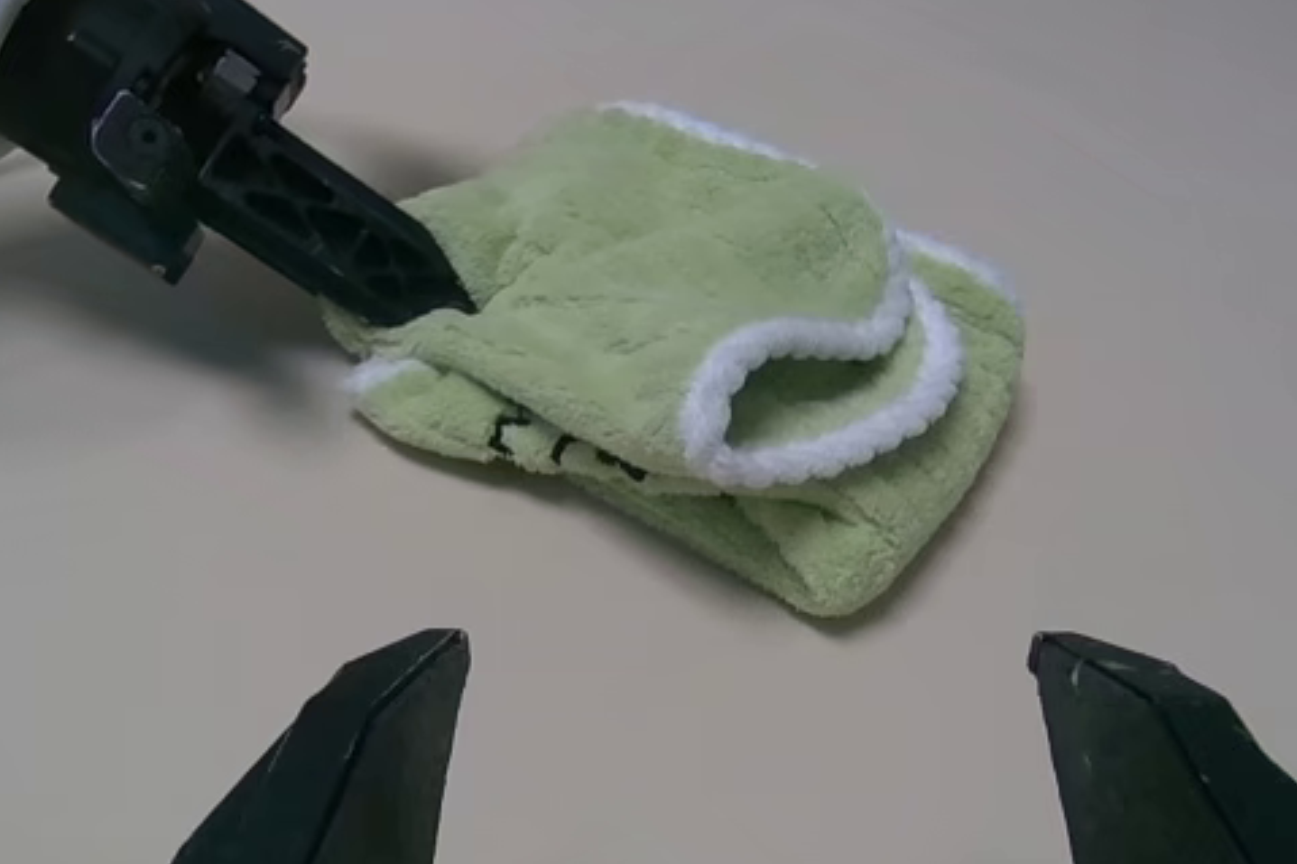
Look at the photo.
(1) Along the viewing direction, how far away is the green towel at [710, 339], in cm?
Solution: 22.8 centimetres
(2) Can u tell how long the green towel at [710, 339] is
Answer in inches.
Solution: 6.0 inches
